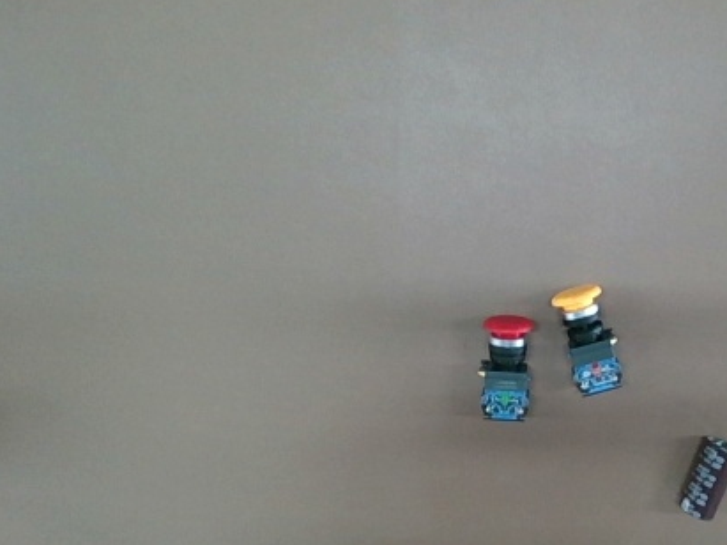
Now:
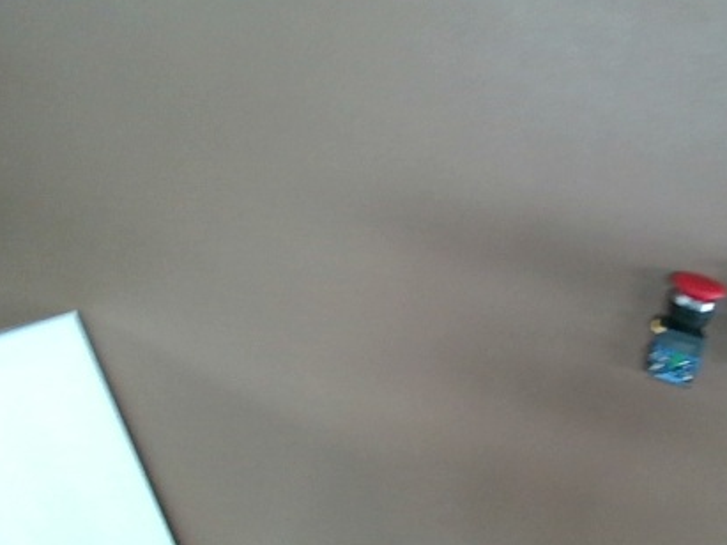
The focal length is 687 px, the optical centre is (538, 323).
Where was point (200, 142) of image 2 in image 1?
[24, 298]
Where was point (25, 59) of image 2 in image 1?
out of view
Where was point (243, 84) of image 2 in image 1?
[53, 236]
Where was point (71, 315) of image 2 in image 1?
out of view
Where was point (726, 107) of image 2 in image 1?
[491, 162]
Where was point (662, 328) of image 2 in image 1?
[484, 371]
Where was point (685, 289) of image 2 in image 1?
[496, 331]
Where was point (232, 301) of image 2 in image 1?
[87, 440]
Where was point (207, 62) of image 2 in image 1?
[16, 224]
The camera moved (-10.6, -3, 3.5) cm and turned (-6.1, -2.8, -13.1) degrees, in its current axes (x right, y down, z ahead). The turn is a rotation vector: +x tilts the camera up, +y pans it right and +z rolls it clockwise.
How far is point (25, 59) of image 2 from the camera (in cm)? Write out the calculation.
In image 1: out of view, so can't triangulate
Depth by eye ≈ 51.0 cm
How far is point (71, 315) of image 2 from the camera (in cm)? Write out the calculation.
In image 1: out of view, so can't triangulate
Depth by eye ≈ 55.5 cm
